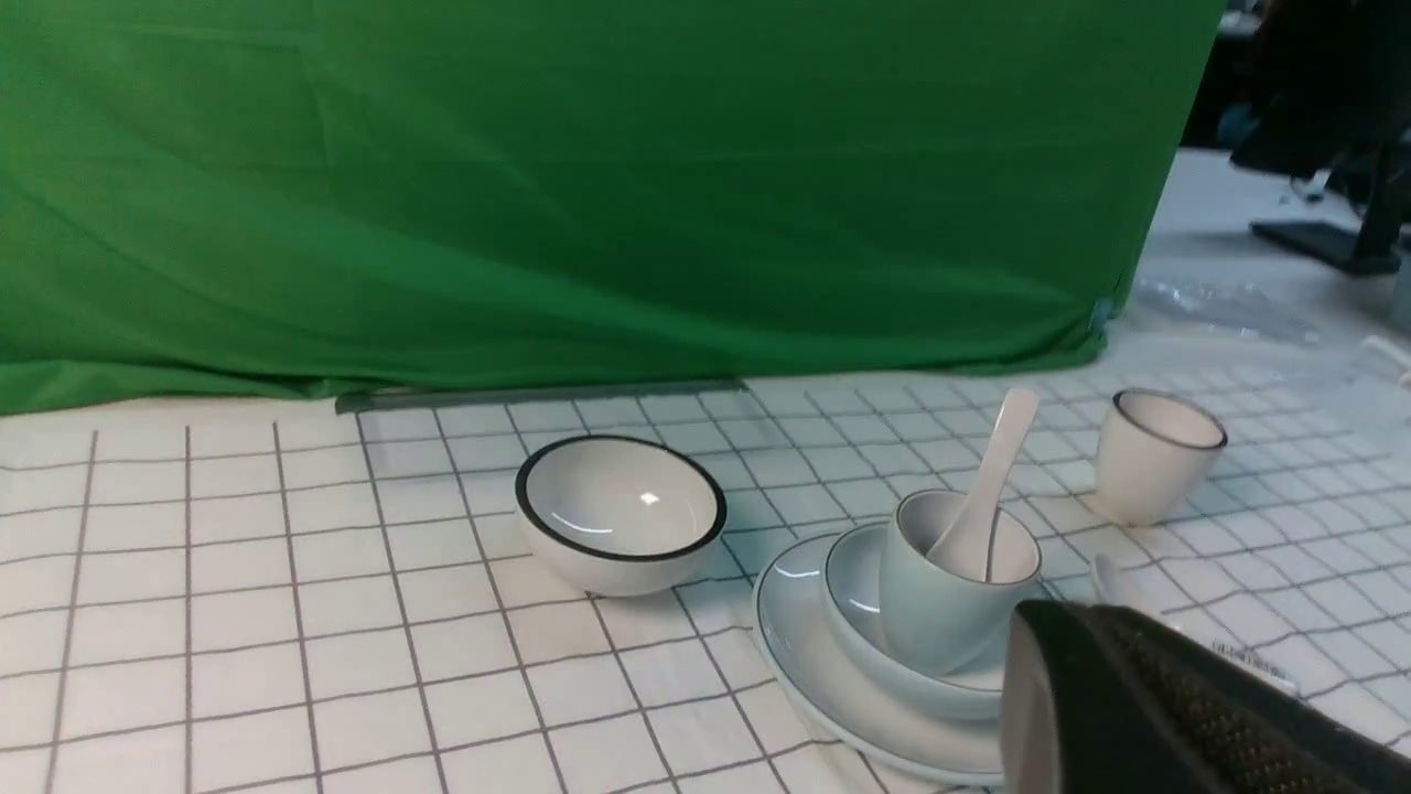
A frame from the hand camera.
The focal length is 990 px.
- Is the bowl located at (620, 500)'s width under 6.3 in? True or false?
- true
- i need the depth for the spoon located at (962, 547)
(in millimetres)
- 510 mm
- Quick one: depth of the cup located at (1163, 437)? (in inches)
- 25.5 in
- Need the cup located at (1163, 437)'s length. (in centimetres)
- 9.6 cm
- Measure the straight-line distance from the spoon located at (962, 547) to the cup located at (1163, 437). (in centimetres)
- 22.1 cm
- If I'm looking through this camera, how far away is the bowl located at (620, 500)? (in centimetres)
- 55.9 cm
